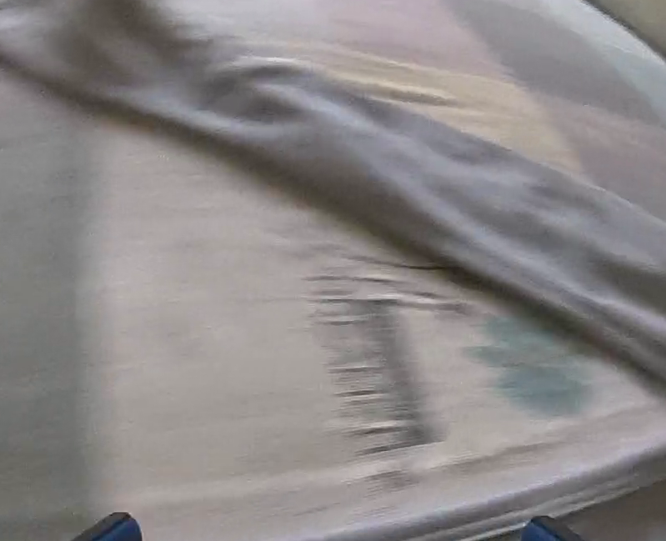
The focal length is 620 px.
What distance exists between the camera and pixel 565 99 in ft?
1.791

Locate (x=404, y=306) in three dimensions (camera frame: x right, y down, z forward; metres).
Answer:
(0.033, 0.016, 0.286)

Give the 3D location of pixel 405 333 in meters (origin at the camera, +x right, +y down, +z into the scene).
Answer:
(0.032, 0.027, 0.274)

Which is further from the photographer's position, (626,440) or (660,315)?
(660,315)

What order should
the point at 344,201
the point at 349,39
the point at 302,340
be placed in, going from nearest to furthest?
the point at 302,340, the point at 344,201, the point at 349,39

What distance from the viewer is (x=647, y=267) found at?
36.6cm

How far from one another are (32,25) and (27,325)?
232mm

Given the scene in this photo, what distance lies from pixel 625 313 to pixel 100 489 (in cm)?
29.2

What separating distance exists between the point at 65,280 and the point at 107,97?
12.7 centimetres

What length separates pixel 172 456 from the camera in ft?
0.654

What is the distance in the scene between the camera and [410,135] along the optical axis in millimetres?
380

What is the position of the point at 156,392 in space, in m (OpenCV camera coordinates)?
(-0.063, 0.042, 0.215)

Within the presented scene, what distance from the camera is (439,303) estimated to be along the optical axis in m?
0.294

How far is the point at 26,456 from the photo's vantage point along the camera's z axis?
0.182 meters

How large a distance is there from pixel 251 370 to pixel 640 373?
0.214 meters

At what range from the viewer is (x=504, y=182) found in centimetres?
38.2

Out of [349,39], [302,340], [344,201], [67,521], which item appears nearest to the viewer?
[67,521]

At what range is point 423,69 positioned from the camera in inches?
18.65

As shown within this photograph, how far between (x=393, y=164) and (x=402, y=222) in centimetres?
4.5

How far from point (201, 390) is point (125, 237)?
0.268 feet

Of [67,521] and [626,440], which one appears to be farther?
[626,440]

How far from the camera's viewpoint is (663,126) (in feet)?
2.040

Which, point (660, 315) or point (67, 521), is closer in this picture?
point (67, 521)
